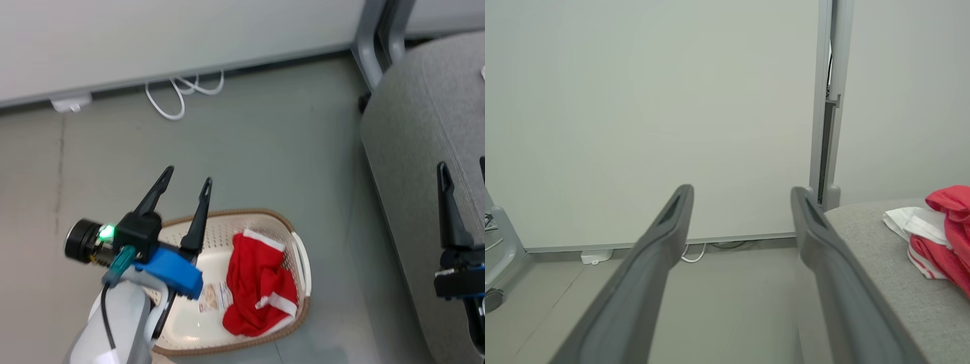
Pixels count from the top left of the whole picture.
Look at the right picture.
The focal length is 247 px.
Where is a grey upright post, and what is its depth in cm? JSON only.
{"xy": [820, 102], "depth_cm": 63.0}
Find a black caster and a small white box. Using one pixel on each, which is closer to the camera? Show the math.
Black caster: pixel (488, 300), depth: about 66.0 cm
Small white box: pixel (596, 256), depth: about 83.1 cm
Comparison: 66.0 < 83.1
Closer: black caster
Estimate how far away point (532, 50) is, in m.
0.557
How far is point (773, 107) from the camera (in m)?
0.632
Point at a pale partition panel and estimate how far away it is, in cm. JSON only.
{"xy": [650, 126], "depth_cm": 64.2}
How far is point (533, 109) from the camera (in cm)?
61.4
